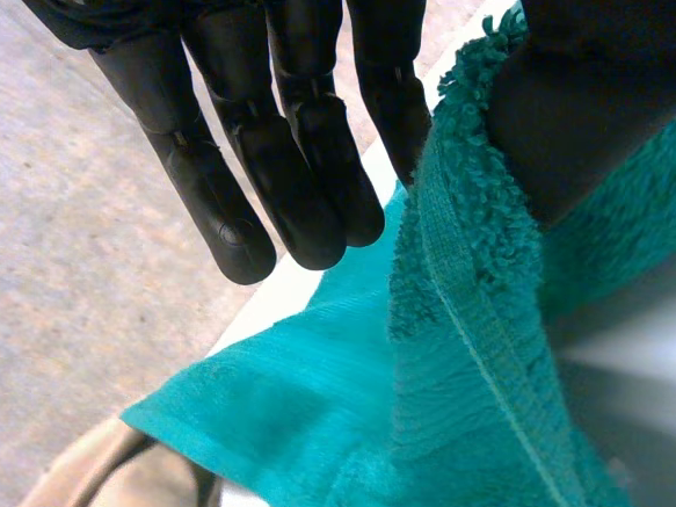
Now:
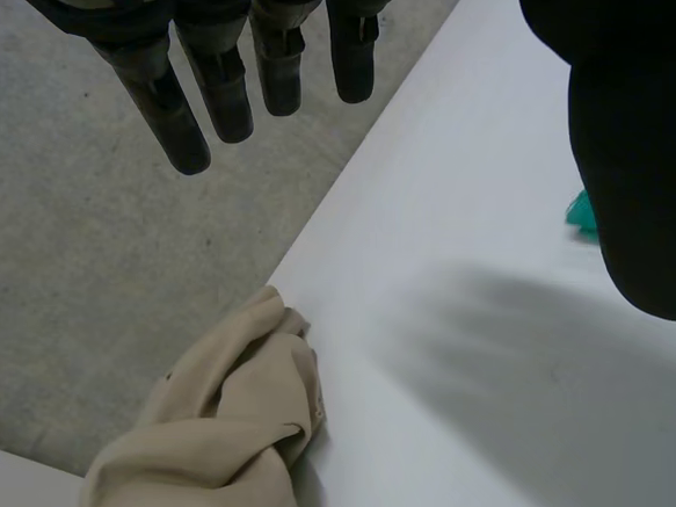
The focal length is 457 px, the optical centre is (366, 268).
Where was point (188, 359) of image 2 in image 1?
[75, 449]
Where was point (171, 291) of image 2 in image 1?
[93, 371]
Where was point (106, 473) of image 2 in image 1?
out of view
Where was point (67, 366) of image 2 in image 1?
out of view
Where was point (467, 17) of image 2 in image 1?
hidden
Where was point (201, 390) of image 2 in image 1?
[78, 488]
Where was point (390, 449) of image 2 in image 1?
out of view
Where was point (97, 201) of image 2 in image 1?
[23, 271]
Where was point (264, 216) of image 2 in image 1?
[205, 294]
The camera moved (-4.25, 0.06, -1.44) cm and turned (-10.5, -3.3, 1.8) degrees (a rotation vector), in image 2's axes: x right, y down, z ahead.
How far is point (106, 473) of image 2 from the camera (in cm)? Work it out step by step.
Same point in image 1: out of view, so can't triangulate
Depth ≈ 25.9 cm
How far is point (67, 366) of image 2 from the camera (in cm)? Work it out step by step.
Same point in image 1: out of view, so can't triangulate
Depth ≈ 59.3 cm
